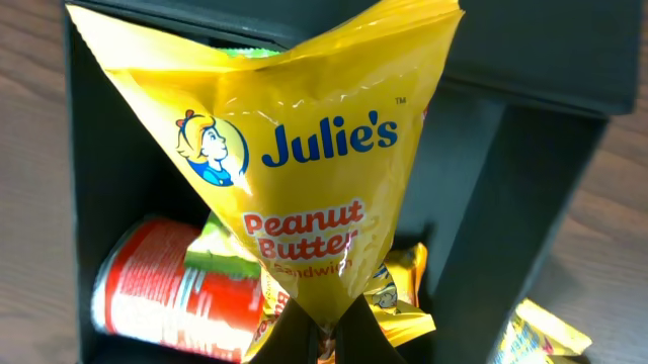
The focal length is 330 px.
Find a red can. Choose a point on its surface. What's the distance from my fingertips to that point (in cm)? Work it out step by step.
Where the fingertips would meet: pixel (320, 301), depth ≈ 9.5 cm
Red can: pixel (169, 304), depth ≈ 16.9 cm
Ahead = object depth - fingertip depth = 16.9 - 9.5 = 7.4 cm
Right of the fingertips ≈ -7.8 cm
Down from the fingertips ≈ 3.0 cm
Distance = √(ahead² + right² + down²) = √(7.4² + (-7.8)² + 3.0²) = 11.2 cm
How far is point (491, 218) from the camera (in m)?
0.17
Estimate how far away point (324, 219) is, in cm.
7.0
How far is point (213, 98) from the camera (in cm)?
6.8
